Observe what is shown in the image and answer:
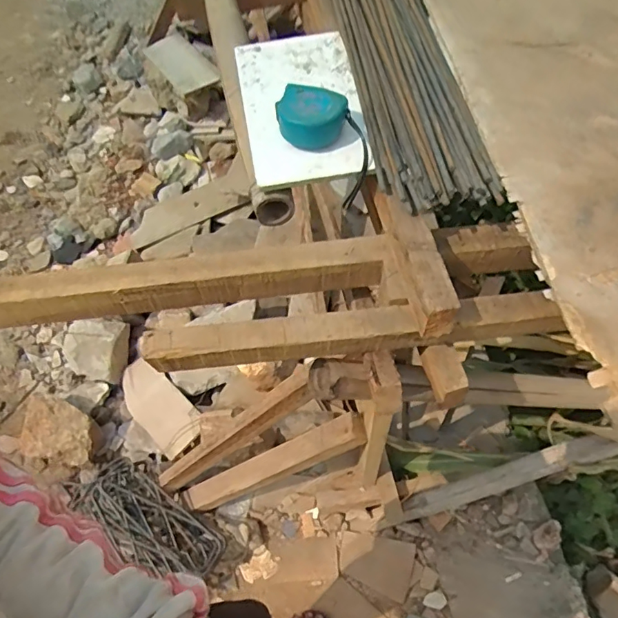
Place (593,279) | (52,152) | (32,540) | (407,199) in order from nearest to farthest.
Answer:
(32,540), (593,279), (407,199), (52,152)

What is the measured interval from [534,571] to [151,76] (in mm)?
2306

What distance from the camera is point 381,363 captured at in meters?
0.550

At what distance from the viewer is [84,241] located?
175.6 centimetres

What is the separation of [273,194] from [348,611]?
1.101m

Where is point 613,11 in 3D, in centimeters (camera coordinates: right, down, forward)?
(42.6, -41.6, 67.3)

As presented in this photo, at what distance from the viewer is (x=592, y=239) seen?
1.610 ft

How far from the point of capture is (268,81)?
66.9 cm

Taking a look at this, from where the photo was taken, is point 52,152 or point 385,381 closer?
point 385,381

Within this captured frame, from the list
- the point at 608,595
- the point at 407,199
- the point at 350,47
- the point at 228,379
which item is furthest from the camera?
the point at 608,595

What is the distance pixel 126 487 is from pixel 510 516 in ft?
3.319

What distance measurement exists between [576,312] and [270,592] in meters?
1.116

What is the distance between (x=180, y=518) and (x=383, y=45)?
117.7 cm

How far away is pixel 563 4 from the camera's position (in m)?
0.686

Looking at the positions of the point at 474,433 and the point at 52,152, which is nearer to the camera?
the point at 474,433

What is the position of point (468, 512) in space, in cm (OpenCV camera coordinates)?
(42.3, 54.0, 127.6)

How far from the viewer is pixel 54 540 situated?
0.342 metres

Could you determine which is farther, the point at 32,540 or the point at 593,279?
the point at 593,279

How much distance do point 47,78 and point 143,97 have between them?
1.743 feet

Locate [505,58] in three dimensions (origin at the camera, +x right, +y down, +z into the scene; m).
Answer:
(0.259, -0.330, 0.635)

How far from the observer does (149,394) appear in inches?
52.14

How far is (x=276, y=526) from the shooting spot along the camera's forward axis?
1298mm

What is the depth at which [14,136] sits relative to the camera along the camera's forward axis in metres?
1.940
